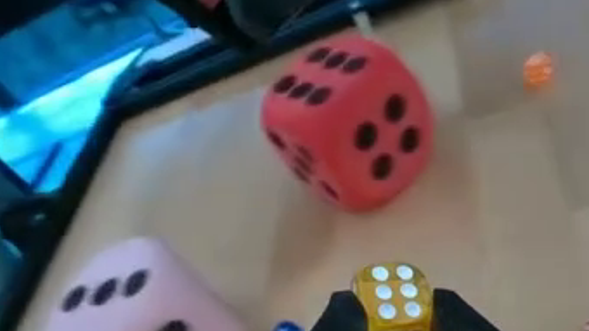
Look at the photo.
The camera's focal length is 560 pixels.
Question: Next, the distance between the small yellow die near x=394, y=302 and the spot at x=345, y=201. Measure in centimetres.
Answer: 24.1 centimetres

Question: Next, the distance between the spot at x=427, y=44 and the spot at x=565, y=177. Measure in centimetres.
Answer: 19.9 centimetres

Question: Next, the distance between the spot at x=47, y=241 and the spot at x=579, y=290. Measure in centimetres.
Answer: 44.6 centimetres

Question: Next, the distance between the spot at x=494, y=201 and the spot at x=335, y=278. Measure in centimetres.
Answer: 10.1 centimetres

